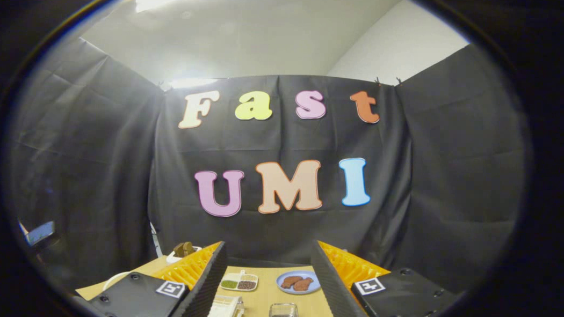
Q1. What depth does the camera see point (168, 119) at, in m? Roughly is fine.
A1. 1.01

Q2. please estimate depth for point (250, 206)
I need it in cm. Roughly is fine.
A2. 91

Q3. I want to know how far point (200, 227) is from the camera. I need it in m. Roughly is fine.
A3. 0.87

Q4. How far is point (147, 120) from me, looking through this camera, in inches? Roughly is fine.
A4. 37

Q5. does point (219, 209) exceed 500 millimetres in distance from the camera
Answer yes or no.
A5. Yes.

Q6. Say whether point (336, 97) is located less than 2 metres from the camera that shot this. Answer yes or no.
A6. Yes.

